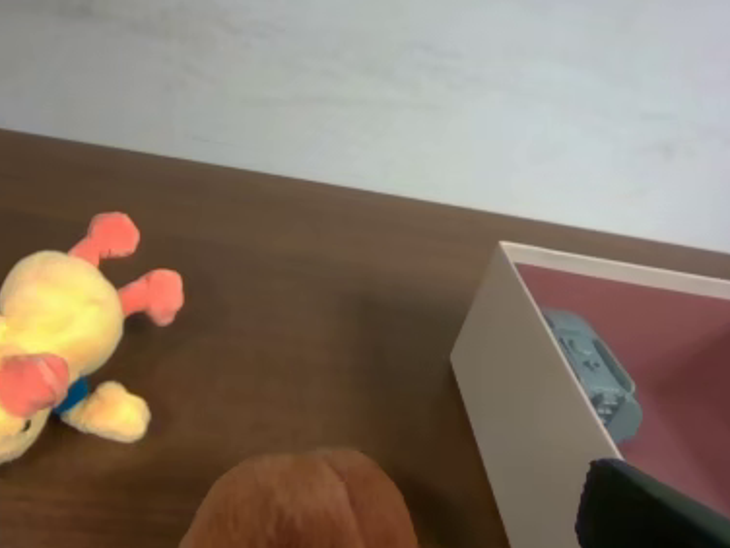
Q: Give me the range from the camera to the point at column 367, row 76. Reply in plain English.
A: About 586 mm from the camera.
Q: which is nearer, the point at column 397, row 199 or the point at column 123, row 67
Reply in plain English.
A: The point at column 123, row 67 is nearer.
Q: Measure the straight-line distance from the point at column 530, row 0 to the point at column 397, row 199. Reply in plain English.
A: Estimated: 213 mm.
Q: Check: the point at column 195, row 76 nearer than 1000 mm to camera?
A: yes
